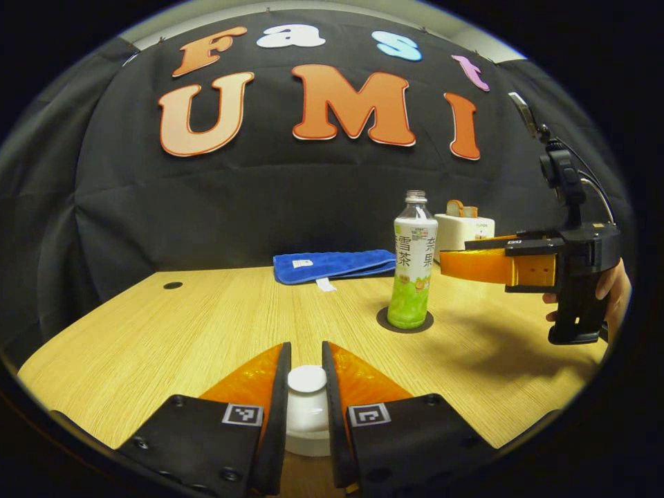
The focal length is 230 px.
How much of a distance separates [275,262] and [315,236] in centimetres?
14.0

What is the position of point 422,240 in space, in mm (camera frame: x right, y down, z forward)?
(116, -13, 265)

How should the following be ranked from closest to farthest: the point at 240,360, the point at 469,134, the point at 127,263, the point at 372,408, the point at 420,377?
the point at 372,408 < the point at 420,377 < the point at 240,360 < the point at 127,263 < the point at 469,134

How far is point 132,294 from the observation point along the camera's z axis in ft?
1.224

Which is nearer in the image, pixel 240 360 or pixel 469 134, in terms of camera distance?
pixel 240 360

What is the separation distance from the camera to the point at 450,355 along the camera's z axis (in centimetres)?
22.0

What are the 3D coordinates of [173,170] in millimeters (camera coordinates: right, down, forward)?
(-443, -264, 478)

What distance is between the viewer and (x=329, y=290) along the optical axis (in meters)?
0.473

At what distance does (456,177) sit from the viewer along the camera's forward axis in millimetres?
606

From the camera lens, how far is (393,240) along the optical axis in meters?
0.664

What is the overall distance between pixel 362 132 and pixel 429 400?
25.59 inches

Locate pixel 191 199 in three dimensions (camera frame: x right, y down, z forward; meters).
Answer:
(-0.396, -0.166, 0.528)

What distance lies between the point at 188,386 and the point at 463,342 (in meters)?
0.350

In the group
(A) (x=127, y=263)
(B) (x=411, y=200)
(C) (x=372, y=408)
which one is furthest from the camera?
(A) (x=127, y=263)

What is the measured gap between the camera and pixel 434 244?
27.2cm

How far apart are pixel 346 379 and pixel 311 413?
0.028m

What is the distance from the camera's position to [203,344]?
250 mm

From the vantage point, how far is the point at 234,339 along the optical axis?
27.3cm

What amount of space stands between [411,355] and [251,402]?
22.5 cm

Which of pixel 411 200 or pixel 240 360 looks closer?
pixel 240 360

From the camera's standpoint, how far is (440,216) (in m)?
0.576

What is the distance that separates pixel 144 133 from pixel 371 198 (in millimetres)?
735

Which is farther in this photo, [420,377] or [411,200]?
[411,200]
